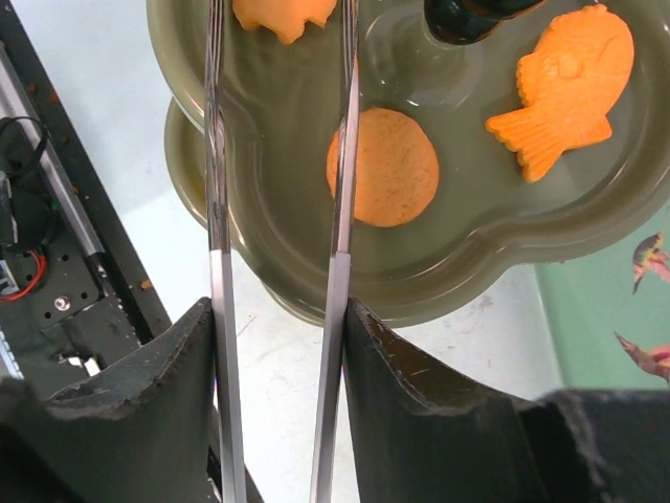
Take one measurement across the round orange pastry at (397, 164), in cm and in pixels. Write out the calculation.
Physical span: about 4.1 cm
Edge pixels: (394, 225), (400, 113)
Span in the image = sqrt((400 - 394)^2 + (225 - 113)^2) = 112 px
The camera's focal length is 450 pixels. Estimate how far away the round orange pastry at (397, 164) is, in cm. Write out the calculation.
Distance = focal length * physical span / span in the image = 450 * 4.1 / 112 = 16.5 cm
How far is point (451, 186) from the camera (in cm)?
16.8
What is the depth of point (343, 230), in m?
0.139
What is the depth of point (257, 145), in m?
0.165
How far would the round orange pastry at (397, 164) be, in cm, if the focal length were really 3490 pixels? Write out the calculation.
Distance = focal length * physical span / span in the image = 3490 * 4.1 / 112 = 127.8 cm
